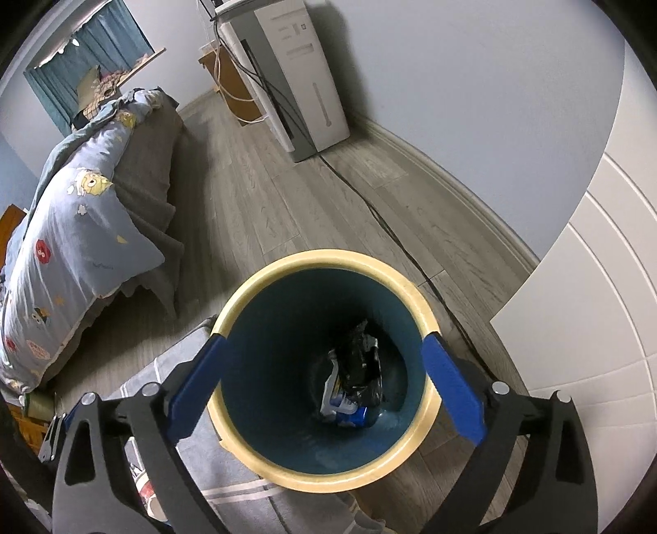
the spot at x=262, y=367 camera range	0.334 m.
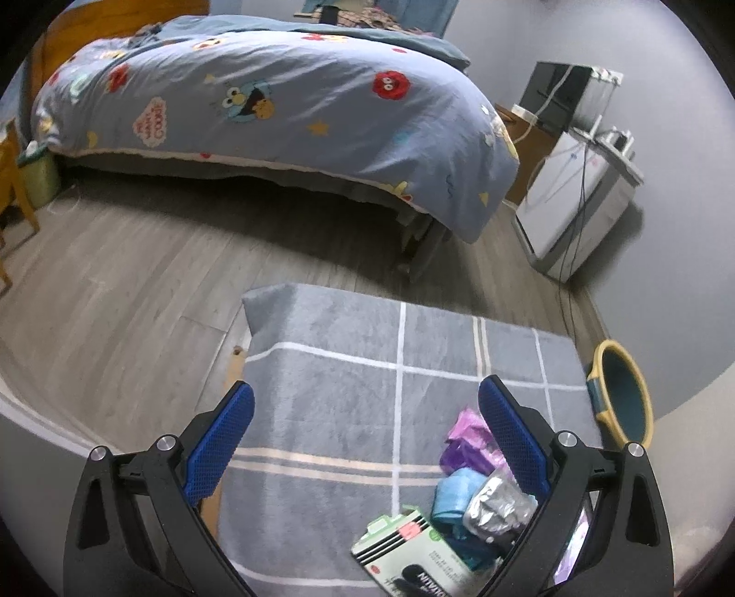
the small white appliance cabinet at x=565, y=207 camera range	0.866 m.
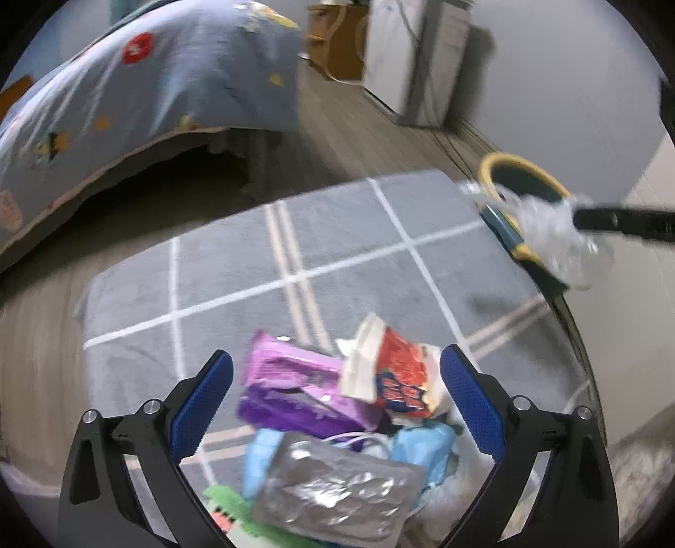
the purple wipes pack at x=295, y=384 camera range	0.185 m.
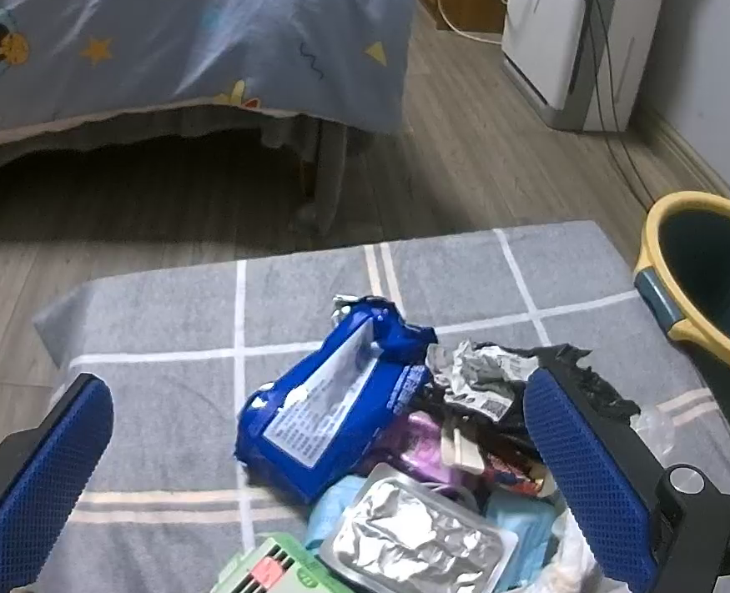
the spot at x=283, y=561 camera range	0.248 m.
